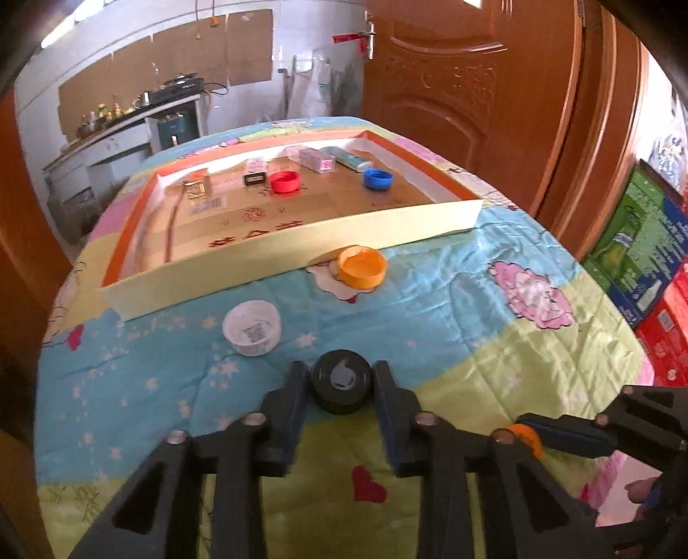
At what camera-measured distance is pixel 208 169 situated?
10.94 inches

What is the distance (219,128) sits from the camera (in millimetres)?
1488

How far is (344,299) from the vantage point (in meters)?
0.158

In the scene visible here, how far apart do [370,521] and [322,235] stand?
15.7 cm

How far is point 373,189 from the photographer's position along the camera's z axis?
0.249 m

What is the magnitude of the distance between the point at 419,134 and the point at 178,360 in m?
0.875

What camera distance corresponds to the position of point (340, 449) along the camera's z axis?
0.104 m

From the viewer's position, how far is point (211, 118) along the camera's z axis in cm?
139.7

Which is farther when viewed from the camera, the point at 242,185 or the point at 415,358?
the point at 242,185

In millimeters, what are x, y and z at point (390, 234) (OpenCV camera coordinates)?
(35, -47, 183)

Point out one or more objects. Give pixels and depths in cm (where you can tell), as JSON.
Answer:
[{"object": "red cap", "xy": [285, 181], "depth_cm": 24.0}, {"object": "shallow cardboard tray", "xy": [301, 258], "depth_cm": 16.8}, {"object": "upturned orange cap", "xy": [361, 267], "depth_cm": 16.7}, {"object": "black bottle cap", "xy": [342, 379], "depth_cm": 11.4}, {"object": "blue cap", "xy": [377, 179], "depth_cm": 23.5}, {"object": "wooden door", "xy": [473, 86]}]

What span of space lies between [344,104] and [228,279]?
1.667 m

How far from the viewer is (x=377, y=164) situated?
30.0 cm

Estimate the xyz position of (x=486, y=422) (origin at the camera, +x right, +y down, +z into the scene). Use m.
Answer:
(0.074, 0.062, 0.110)

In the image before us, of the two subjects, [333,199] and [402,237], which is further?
[333,199]

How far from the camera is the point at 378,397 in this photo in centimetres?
9.9

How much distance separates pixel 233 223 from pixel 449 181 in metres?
0.204

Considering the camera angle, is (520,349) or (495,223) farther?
(495,223)
